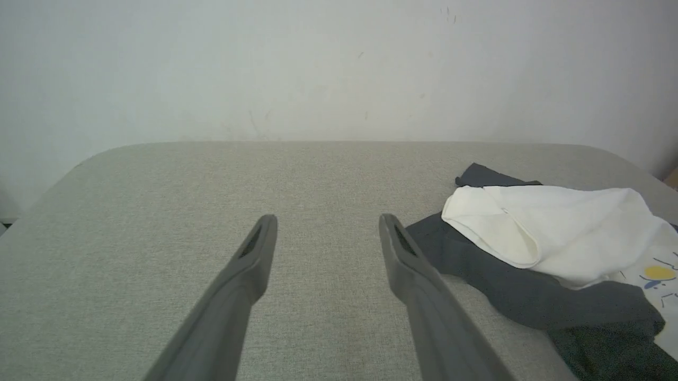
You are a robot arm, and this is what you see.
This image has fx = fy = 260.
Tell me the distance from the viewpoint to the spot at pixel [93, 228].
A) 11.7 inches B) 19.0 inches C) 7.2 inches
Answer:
A) 11.7 inches
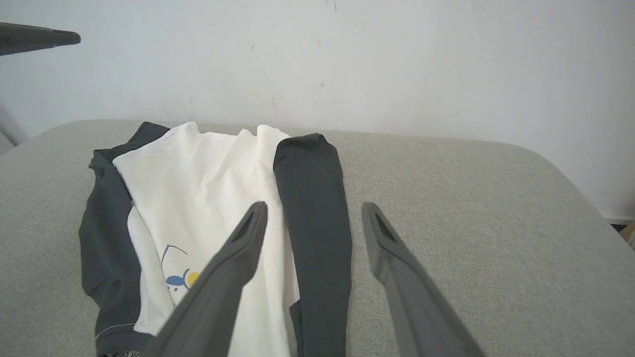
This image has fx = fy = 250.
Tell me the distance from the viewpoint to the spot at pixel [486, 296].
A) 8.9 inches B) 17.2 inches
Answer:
A) 8.9 inches
